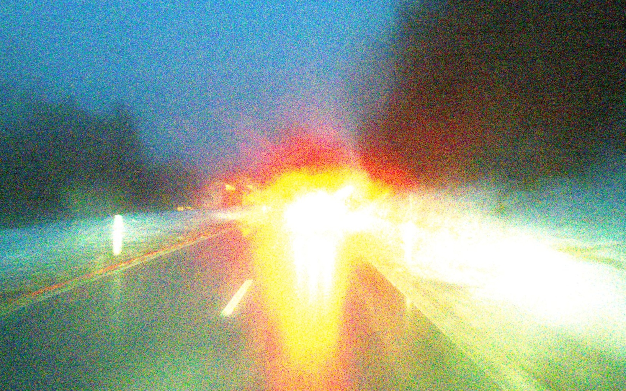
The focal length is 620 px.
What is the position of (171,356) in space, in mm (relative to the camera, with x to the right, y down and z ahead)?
(-1417, 1544, 6212)

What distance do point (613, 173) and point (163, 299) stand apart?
29.7ft

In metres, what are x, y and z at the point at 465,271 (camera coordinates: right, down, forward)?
(3.36, 1.60, 13.53)

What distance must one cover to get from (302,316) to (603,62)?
9.31m

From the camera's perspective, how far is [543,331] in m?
7.16

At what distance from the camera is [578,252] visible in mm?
9609

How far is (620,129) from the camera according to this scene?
1412 cm

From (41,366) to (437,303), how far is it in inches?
220

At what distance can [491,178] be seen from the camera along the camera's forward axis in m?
19.2

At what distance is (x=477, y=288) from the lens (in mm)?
10659

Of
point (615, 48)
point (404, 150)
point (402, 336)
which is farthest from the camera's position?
point (404, 150)

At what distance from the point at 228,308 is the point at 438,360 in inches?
141

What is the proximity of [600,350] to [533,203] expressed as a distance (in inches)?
323

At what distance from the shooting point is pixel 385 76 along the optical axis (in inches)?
1420

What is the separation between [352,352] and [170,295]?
4.46 metres

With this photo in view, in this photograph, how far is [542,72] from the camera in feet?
53.6

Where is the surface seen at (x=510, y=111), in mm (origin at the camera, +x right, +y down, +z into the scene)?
(5911, -2404, 18475)

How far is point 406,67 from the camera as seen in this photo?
28.2 meters

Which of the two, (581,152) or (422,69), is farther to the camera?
(422,69)

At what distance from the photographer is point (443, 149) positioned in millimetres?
27090

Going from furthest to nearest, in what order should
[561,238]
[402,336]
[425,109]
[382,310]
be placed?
[425,109] > [561,238] > [382,310] > [402,336]

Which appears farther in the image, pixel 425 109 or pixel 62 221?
pixel 425 109

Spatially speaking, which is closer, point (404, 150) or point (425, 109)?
point (425, 109)
